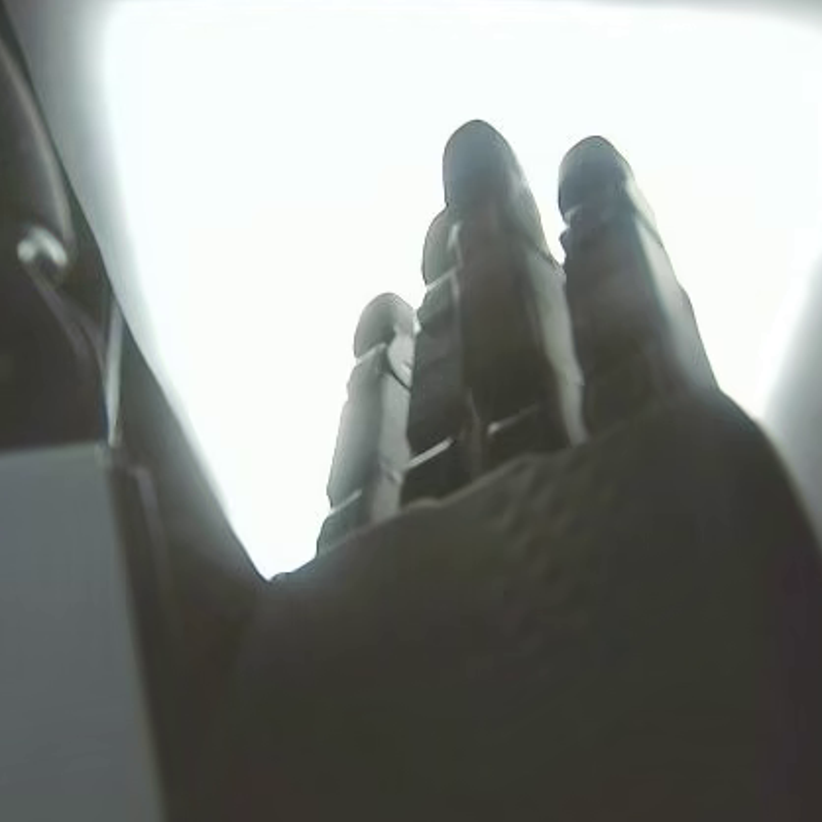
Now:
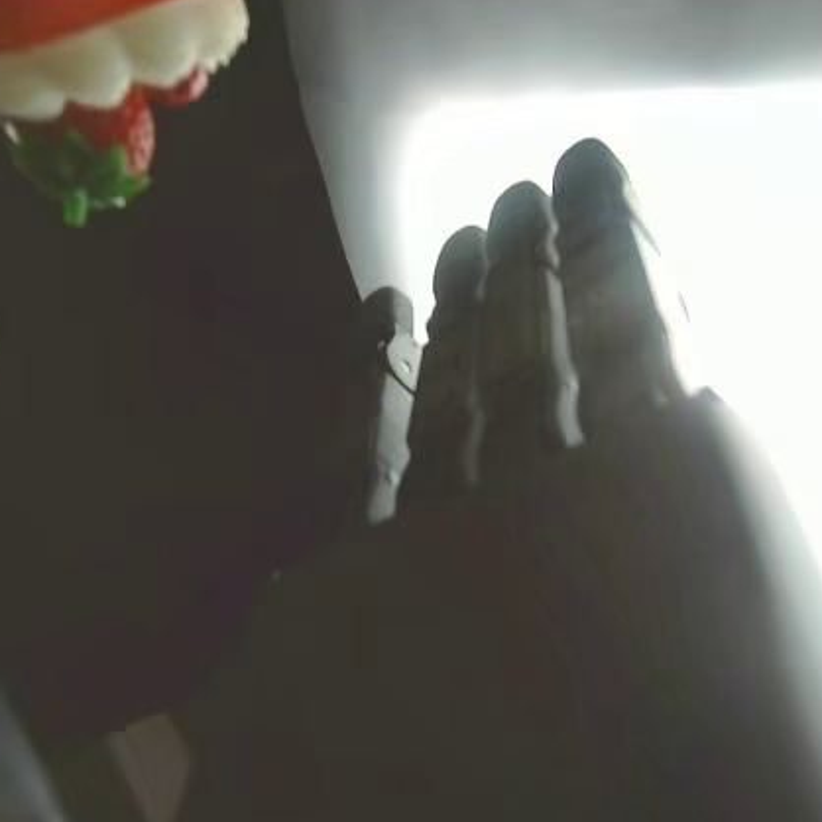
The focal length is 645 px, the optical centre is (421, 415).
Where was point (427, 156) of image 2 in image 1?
[124, 49]
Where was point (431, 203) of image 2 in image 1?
[130, 92]
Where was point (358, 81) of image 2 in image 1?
out of view
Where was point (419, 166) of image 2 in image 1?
[117, 58]
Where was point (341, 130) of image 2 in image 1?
[43, 22]
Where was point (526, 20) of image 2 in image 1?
out of view
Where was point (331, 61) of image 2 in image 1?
out of view
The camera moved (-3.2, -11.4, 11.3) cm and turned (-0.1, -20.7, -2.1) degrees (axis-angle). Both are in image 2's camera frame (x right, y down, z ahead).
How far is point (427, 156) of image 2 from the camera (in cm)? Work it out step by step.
In image 1: (124, 49)
Lens distortion: small
Without the rotation = (124, 49) rotated by (0.1, 20.7, 2.1) degrees = (387, 74)
Parallax in y = 74 - 156 = -82 px
Pixels from centre = 74 - 415 = -341 px
Depth = (focal length × move down - pixels from centre × move ahead) / parallax = (645 × (-11.4) - (-341) × 11.3) / (-82) = (-7353 - (-3853.3)) / (-82) = -3499.7 / (-82) = 42.7 cm
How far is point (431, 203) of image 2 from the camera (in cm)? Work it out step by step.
In image 1: (130, 92)
Lens distortion: small
Without the rotation = (130, 92) rotated by (0.1, 20.7, 2.1) degrees = (391, 112)
Parallax in y = 112 - 203 = -91 px
Pixels from centre = 112 - 415 = -303 px
Depth = (focal length × move down - pixels from centre × move ahead) / parallax = (645 × (-11.4) - (-303) × 11.3) / (-91) = (-7353 - (-3423.9)) / (-91) = -3929.1 / (-91) = 43.2 cm
